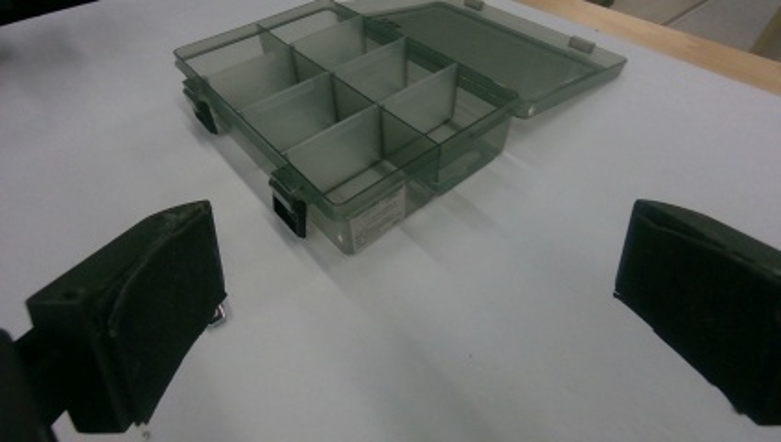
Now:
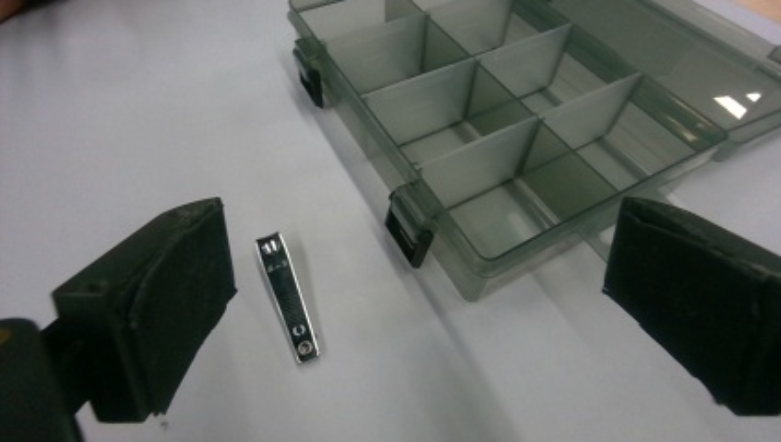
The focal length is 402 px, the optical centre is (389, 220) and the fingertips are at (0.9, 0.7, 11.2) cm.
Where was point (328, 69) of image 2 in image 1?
[213, 99]
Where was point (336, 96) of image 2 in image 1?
[227, 123]
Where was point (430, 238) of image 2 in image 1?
[303, 207]
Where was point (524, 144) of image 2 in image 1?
[376, 129]
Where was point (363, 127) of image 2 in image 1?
[245, 137]
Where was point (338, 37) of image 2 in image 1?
[217, 72]
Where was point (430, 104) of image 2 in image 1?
[302, 113]
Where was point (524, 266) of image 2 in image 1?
[383, 215]
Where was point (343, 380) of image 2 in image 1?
[248, 333]
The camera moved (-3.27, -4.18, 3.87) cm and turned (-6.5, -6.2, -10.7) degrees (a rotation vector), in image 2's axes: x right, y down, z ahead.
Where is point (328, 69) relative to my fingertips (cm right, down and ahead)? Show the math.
Match in image 1: (213, 99)
Lens distortion: small
Without the rotation = (213, 99) rotated by (6.5, 6.2, 10.7) degrees = (285, 26)
Shift in x = 285 − 328 = -43 px
Pixels from centre = 285 − 389 = -104 px
Depth = (focal length × move right − pixels from centre × move ahead) ÷ shift = (402 × (-3.27) − (-104) × 3.87) ÷ (-43) = (-1314.54 − (-402.48)) ÷ (-43) = -912.06 ÷ (-43) = 21.2 cm
Right of the camera = (x − centre x) × depth ÷ focal length = (328 − 389) × 21.2 ÷ 402 = -3.2 cm
Down from the camera = (y − centre y) × depth ÷ focal length = (69 − 220) × 21.2 ÷ 402 = -8.0 cm
From the fingertips = (right, down, depth) − fingertips = (-3.2, -8.0, 21.2) − (0.9, 0.7, 11.2) = (-4.1, -8.7, 10.0) cm
Between the fingers? no
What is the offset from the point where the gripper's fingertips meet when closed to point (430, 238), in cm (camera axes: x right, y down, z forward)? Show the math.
Match in image 1: (303, 207)
Lens distortion: small
Without the rotation = (303, 207) rotated by (6.5, 6.2, 10.7) degrees = (355, 150)
Shift in y = 150 − 238 = -88 px
Pixels from centre = 150 − 220 = -70 px
Depth = (focal length × move down − pixels from centre × move ahead) ÷ shift = (402 × (-4.18) − (-70) × 3.87) ÷ (-88) = (-1680.36 − (-270.9)) ÷ (-88) = -1409.46 ÷ (-88) = 16.0 cm
Right of the camera = (x − centre x) × depth ÷ focal length = (430 − 389) × 16.0 ÷ 402 = 1.6 cm
Down from the camera = (y − centre y) × depth ÷ focal length = (238 − 220) × 16.0 ÷ 402 = 0.7 cm
From the fingertips = (right, down, depth) − fingertips = (1.6, 0.7, 16.0) − (0.9, 0.7, 11.2) = (0.7, 0.0, 4.8) cm
Between the fingers? no
